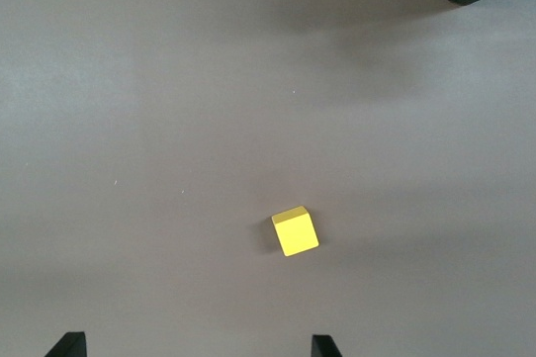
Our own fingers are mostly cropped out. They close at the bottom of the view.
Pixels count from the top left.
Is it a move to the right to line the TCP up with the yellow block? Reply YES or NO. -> YES
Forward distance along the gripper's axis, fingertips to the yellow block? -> approximately 36.1 centimetres
